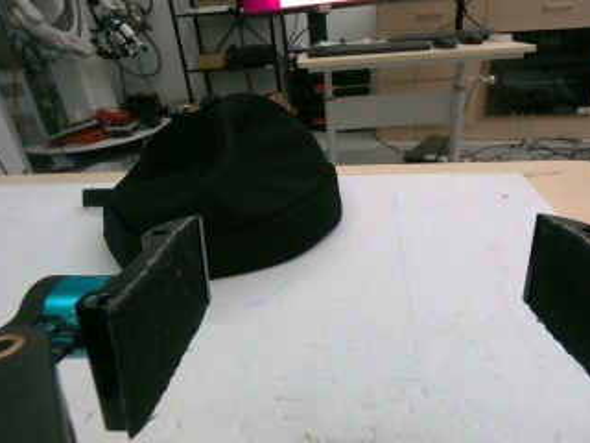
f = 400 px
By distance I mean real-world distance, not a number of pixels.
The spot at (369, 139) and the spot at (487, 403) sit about 2779 millimeters from each other.
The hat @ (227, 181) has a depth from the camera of 259 millimeters.
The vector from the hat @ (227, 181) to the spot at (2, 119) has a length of 2453 millimeters.
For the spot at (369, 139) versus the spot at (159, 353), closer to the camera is the spot at (159, 353).
